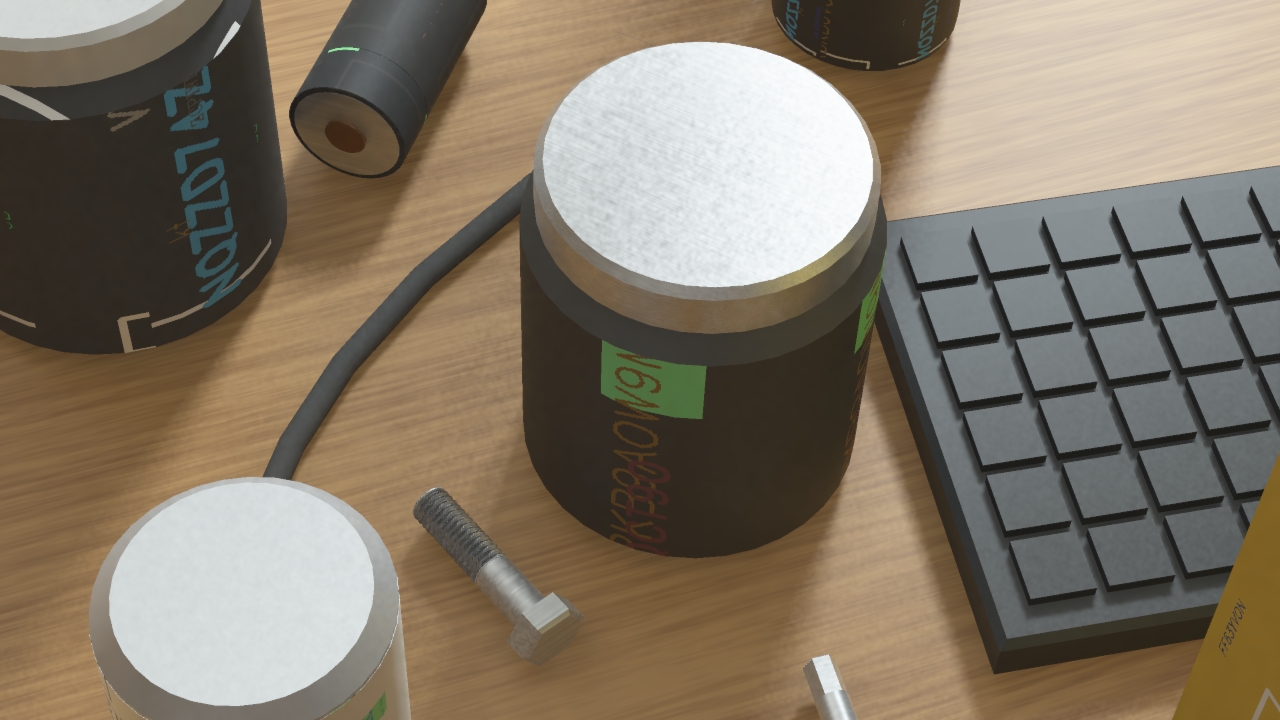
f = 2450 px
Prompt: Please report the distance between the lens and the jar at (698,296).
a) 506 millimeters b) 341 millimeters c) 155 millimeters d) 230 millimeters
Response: a)

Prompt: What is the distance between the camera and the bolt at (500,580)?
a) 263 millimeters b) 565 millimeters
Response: b)

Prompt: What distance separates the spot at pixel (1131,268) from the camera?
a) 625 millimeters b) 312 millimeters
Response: a)

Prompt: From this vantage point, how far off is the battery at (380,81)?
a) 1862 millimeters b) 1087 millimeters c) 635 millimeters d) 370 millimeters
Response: c)

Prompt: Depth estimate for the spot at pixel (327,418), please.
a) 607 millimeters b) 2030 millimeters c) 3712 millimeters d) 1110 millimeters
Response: a)

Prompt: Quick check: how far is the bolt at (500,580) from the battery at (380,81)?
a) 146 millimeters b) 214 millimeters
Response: a)

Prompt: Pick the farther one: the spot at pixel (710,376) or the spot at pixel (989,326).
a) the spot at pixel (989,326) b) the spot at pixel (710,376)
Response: a)

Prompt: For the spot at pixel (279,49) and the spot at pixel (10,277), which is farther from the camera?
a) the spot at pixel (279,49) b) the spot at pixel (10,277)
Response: a)

